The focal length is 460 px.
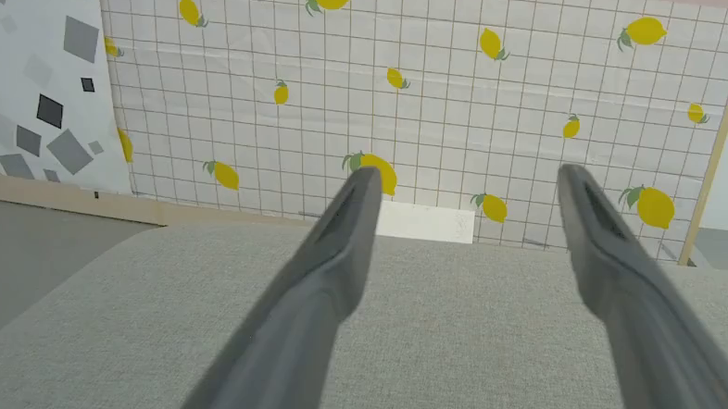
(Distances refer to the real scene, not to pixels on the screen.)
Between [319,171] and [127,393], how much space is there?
71.4 centimetres

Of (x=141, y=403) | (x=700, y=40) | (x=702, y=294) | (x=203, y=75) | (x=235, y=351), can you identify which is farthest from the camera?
(x=203, y=75)

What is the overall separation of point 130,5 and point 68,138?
1.193 feet

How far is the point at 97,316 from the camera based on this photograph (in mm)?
383

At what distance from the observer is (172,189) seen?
3.653ft

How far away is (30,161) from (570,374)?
4.210ft

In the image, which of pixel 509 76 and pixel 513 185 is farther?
pixel 513 185

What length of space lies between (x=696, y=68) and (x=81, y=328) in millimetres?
933

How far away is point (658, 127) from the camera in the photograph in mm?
772

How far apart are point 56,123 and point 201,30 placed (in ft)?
1.415

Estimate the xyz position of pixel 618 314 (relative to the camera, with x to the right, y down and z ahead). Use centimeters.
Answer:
(4.1, 1.8, 7.1)

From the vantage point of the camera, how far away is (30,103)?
109.4cm

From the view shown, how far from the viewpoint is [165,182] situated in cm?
111.1

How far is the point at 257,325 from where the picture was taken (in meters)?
0.074

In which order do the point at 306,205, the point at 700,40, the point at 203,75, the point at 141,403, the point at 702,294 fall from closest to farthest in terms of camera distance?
1. the point at 141,403
2. the point at 702,294
3. the point at 700,40
4. the point at 203,75
5. the point at 306,205

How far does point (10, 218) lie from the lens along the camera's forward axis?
1.213 m

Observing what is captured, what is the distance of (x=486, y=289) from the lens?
0.381 meters

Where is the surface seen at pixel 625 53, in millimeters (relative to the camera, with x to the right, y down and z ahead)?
(473, -275, 732)

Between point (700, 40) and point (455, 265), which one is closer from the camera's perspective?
point (455, 265)

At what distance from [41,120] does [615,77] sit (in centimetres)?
122.6

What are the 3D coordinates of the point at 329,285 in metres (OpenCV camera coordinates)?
(-0.006, 0.014, 0.083)

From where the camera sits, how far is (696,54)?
69.9cm

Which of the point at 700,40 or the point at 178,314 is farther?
the point at 700,40
